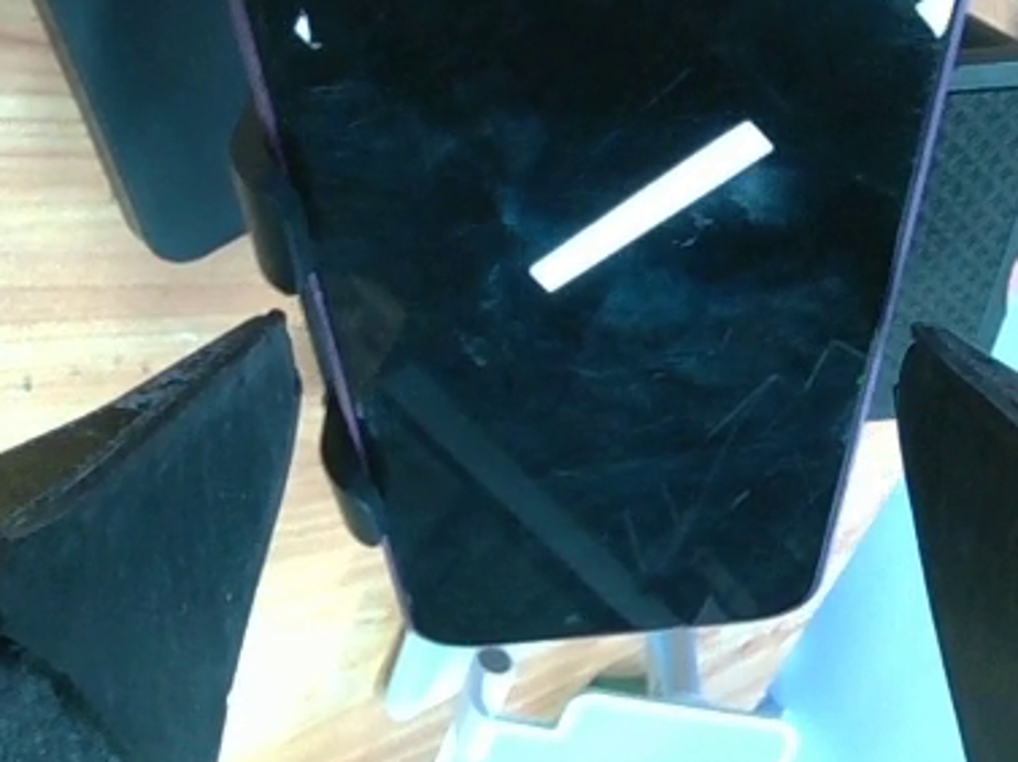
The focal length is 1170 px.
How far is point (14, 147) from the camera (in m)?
0.181
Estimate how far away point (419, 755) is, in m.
0.402
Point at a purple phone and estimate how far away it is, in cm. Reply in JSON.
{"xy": [598, 36], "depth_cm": 10.5}
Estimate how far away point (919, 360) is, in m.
0.140
